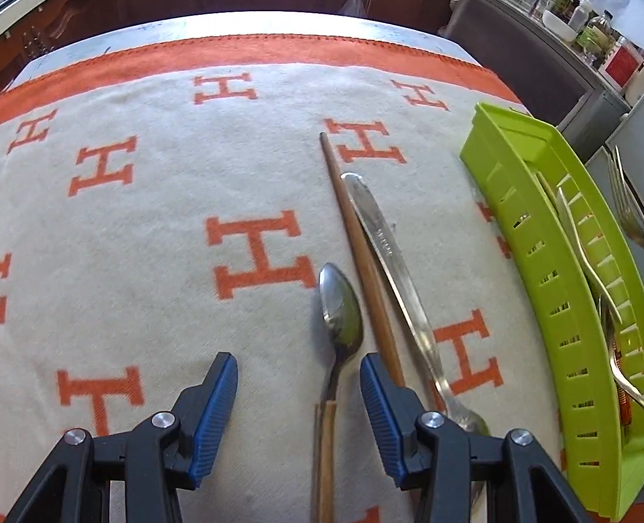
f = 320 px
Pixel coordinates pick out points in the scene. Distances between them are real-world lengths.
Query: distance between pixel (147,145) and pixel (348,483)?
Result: That's roughly 216 mm.
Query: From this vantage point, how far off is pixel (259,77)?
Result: About 219 mm from the camera.
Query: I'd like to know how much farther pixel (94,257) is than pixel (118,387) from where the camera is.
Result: By about 23 mm.
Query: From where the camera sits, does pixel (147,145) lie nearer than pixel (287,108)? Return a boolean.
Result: true
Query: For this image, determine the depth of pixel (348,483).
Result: Estimated at 107 mm.
